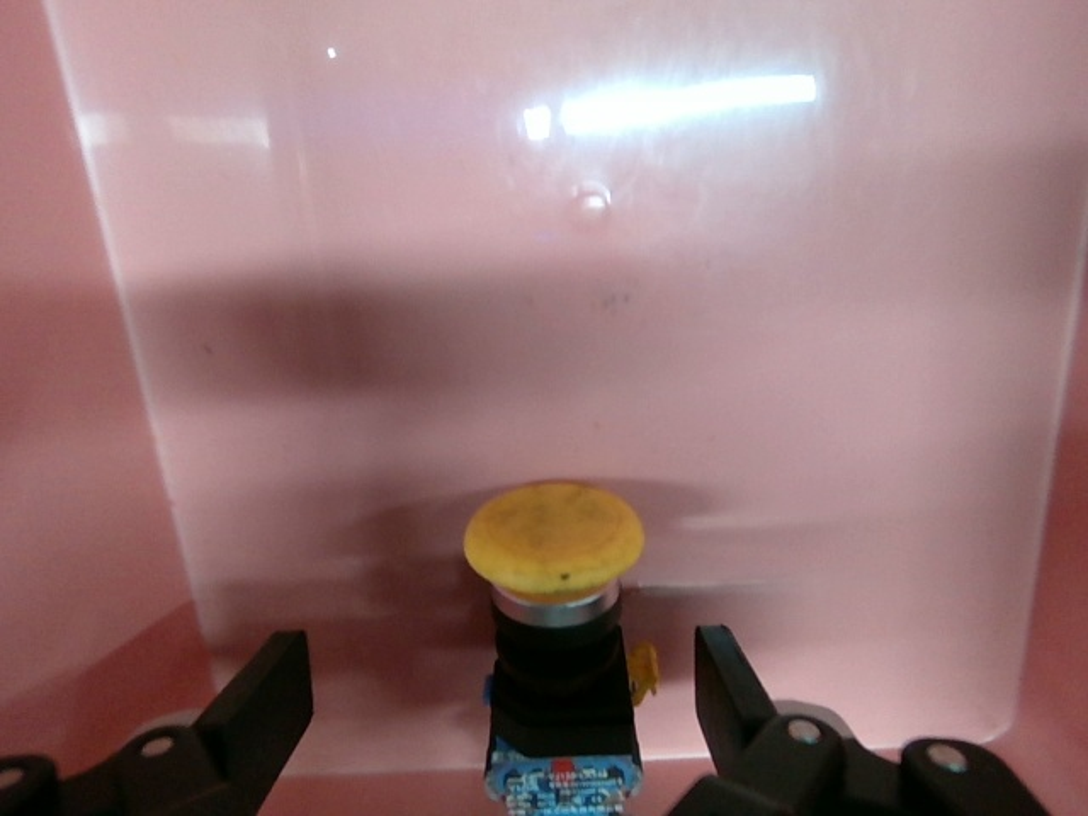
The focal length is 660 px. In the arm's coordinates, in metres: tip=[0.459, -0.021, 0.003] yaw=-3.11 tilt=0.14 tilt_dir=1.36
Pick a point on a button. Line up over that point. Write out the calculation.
Button: pixel (558, 653)
Going straight down, the gripper lands at: (504, 650)
Error right in the image ≈ 0.013 m
Error up in the image ≈ 0.011 m
Image right, in the arm's axes = (cos(yaw), sin(yaw)) = (cos(-3.11), sin(-3.11)) = (-1.000, -0.032)
Image up, in the arm's axes = (-sin(yaw), cos(yaw)) = (0.032, -1.000)
Move = error right × image right + error up × image up = 0.013 × (-1.000, -0.032) + 0.011 × (0.032, -1.000) = (-0.013, -0.011) m
New position = tip + move = (0.459, -0.021) + (-0.013, -0.011) = (0.446, -0.032) m
Distance to move = √((-0.013)² + (-0.011)²) = 0.017 m
Already lined up (within 0.02 m)? 0.017 < 0.02, so yes
